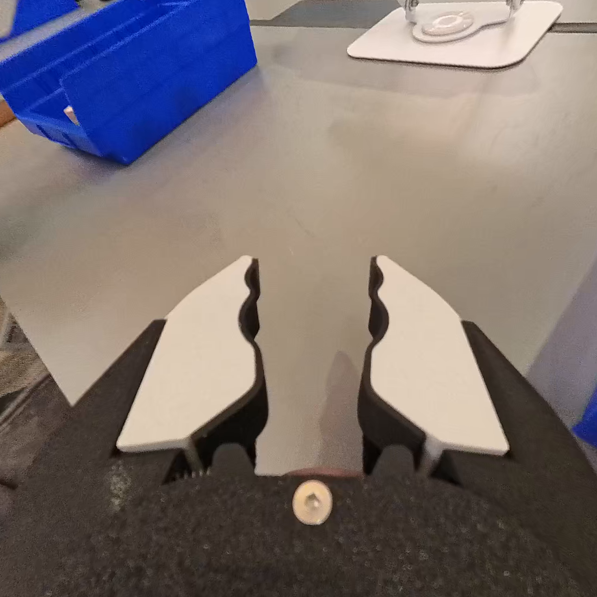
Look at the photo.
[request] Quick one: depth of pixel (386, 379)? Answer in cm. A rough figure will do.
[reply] The camera is 7 cm from pixel (386, 379).
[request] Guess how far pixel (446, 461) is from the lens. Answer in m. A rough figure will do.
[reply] Roughly 0.06 m from the viewpoint.
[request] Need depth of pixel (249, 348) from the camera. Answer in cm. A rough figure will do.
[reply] I'd estimate 8 cm.
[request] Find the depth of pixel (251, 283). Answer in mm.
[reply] 116 mm.
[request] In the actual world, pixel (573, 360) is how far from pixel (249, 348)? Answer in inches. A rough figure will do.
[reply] I'd say 7 in.
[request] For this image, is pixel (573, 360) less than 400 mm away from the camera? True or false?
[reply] true
